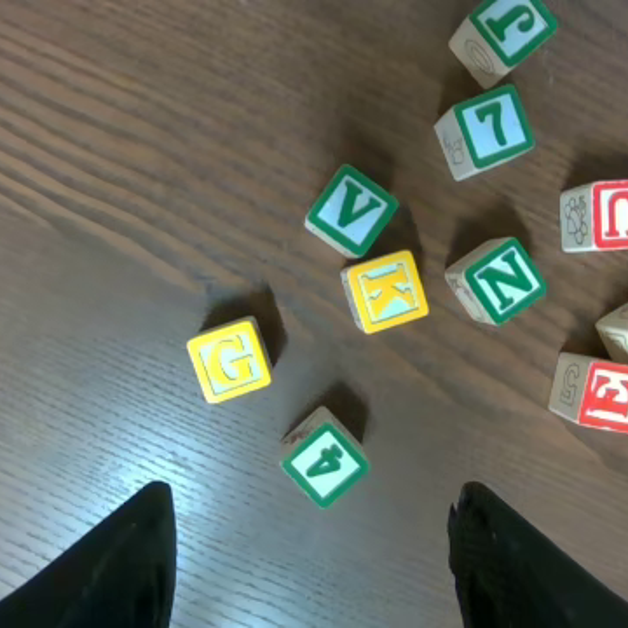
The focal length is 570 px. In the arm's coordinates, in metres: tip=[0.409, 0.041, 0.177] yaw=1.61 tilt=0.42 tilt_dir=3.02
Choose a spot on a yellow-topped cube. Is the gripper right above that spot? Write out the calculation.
Yellow-topped cube: pixel (225, 349)
Going straight down, the gripper lands at: (280, 368)
Offset right in the picture ≈ -0.025 m
Offset up in the picture ≈ 0.012 m
Picture right, in the arm's axes = (cos(yaw), sin(yaw)) = (cos(1.61), sin(1.61)) = (-0.039, 0.999)
Picture up, in the arm's axes = (-sin(yaw), cos(yaw)) = (-0.999, -0.039)
Move = offset right * picture right + offset up * picture up = -0.025 * (-0.039, 0.999) + 0.012 * (-0.999, -0.039) = (-0.011, -0.025) m
Target = tip + move = (0.409, 0.041) + (-0.011, -0.025) = (0.398, 0.016) m
Length of the move = sqrt((-0.011)^2 + (-0.025)^2) = 0.027 m
Lined up (within 0.02 m)? 0.027 >= 0.02, so no
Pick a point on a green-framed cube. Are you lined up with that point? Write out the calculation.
Green-framed cube: pixel (353, 210)
Going straight down, the gripper lands at: (280, 368)
Offset right in the picture ≈ 0.031 m
Offset up in the picture ≈ 0.073 m
Picture right, in the arm's axes = (cos(yaw), sin(yaw)) = (cos(1.61), sin(1.61)) = (-0.039, 0.999)
Picture up, in the arm's axes = (-sin(yaw), cos(yaw)) = (-0.999, -0.039)
Move = offset right * picture right + offset up * picture up = 0.031 * (-0.039, 0.999) + 0.073 * (-0.999, -0.039) = (-0.074, 0.028) m
Target = tip + move = (0.409, 0.041) + (-0.074, 0.028) = (0.335, 0.069) m
Length of the move = sqrt((-0.074)^2 + 0.028^2) = 0.079 m
Lined up (within 0.02 m)? 0.079 >= 0.02, so no
